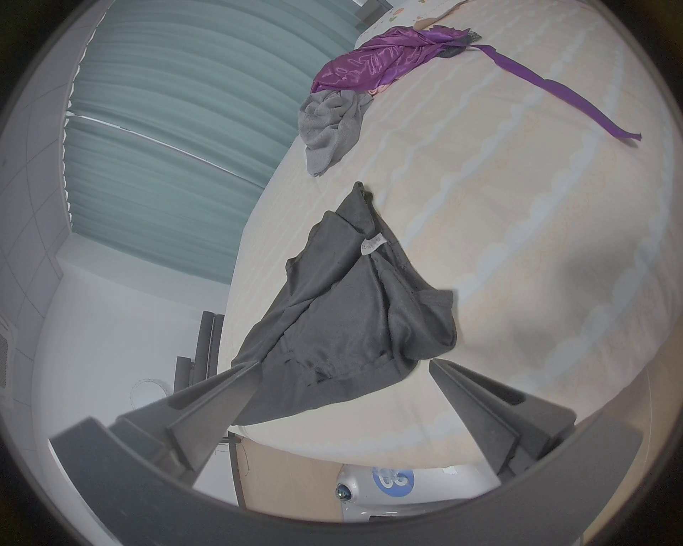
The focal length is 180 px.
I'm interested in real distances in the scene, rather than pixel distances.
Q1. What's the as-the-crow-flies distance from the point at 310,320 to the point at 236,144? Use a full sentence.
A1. The actual distance between the point at 310,320 and the point at 236,144 is close to 1689 millimetres.

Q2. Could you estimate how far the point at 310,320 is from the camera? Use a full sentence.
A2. From the viewpoint of this photo, the point at 310,320 is 223 millimetres away.

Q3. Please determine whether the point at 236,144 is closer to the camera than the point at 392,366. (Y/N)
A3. N.

